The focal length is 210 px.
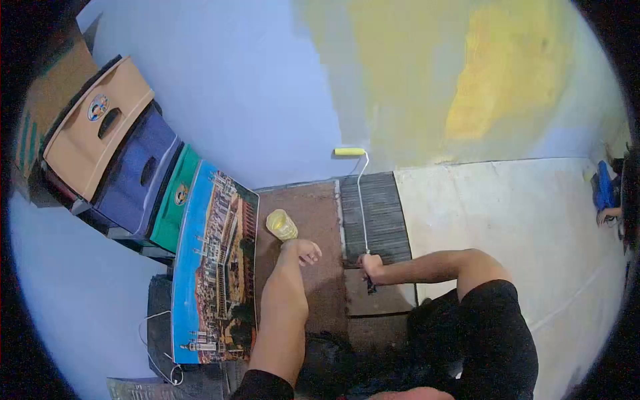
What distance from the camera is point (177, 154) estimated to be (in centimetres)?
58.6

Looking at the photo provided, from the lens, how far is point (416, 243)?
0.748 metres

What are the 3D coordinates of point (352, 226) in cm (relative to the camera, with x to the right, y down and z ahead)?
(11.7, 11.4, 84.0)

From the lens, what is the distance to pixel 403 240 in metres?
0.755

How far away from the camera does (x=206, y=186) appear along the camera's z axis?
0.690m

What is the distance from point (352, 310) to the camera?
669 millimetres

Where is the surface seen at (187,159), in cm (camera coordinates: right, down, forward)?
(-51.1, -14.3, 63.0)

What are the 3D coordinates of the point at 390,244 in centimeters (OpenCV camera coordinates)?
(25.4, 17.7, 75.3)

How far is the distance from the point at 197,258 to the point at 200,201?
20.5 cm

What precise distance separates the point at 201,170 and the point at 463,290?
0.878 meters

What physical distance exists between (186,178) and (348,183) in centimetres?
68.5

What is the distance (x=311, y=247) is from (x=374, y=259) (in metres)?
0.203

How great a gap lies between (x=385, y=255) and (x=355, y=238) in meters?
0.144

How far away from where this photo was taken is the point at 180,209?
56.6cm

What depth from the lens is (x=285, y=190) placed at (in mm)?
981

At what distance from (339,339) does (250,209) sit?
0.672m

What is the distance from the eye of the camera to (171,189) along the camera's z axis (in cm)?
55.2

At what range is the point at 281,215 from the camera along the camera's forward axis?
75.1cm
